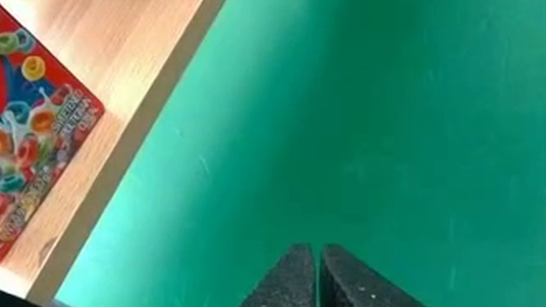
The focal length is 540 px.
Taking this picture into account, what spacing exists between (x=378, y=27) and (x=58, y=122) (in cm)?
25.3

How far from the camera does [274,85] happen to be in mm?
392

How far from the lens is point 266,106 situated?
383 mm

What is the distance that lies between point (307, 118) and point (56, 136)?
7.72 inches

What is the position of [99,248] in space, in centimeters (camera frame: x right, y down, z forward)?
(-12.3, 6.7, 37.4)

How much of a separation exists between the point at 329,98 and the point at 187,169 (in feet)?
0.37

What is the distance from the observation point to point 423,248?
11.35 inches

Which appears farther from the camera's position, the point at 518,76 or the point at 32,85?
the point at 518,76

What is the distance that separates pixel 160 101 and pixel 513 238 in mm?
189

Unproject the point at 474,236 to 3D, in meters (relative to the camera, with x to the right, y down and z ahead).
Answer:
(0.106, 0.044, 0.281)

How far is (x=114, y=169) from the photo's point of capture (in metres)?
0.20

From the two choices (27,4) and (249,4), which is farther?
(249,4)

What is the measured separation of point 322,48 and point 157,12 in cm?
18.0

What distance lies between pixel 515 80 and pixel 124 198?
27.3 cm

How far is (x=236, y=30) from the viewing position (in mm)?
437

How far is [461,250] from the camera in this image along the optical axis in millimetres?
280

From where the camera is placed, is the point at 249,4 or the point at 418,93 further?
the point at 249,4

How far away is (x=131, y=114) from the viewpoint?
20.8 cm

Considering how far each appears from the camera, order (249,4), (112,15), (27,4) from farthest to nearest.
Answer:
1. (249,4)
2. (27,4)
3. (112,15)

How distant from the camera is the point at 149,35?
0.23 metres

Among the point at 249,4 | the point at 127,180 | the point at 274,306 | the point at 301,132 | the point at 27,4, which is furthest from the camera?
the point at 249,4

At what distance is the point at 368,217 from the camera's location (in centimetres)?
31.0

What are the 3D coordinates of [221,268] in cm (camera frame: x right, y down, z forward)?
(-3.2, 7.1, 32.9)
